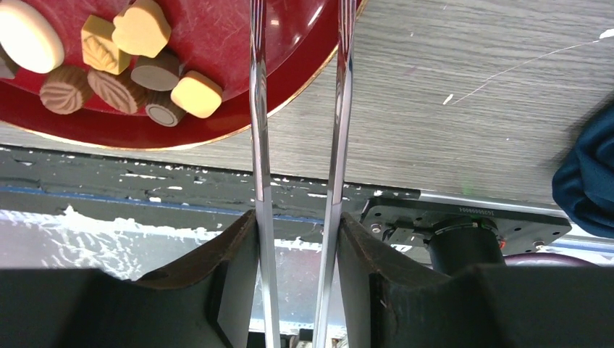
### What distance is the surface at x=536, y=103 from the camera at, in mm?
Roughly 200 mm from the viewpoint.

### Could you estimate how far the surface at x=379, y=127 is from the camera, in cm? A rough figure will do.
Around 22 cm.

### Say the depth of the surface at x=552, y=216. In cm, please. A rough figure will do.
Maybe 30 cm.

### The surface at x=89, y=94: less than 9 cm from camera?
Nope.

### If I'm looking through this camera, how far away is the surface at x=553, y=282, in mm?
The camera is 33 mm from the surface at x=553, y=282.

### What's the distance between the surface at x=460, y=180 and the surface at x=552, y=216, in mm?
I get 121 mm.

